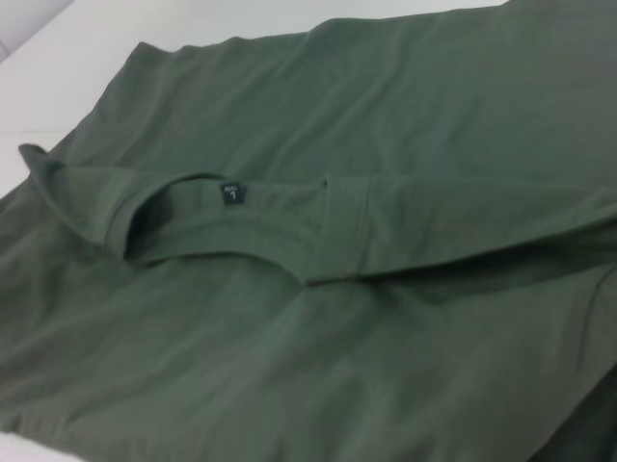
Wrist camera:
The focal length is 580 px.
Prompt: Along the viewing direction, how far away is the point at 464,93? Roughly is fine.
Response: 41 cm

Prompt: How far off is the point at 252,230 from whoever took this picture? Roughly is fine.
Response: 37 cm

Prompt: What depth does the camera see the point at 418,204 at? Roughly is fine.
Response: 33 cm

Prompt: Say the depth of the point at 299,99. Roughly is fine.
Response: 49 cm

Prompt: Which is further off, the point at 70,132 or the point at 595,272?
Response: the point at 70,132

Prompt: Depth to the point at 393,143, please. Roughly is fine.
Response: 40 cm

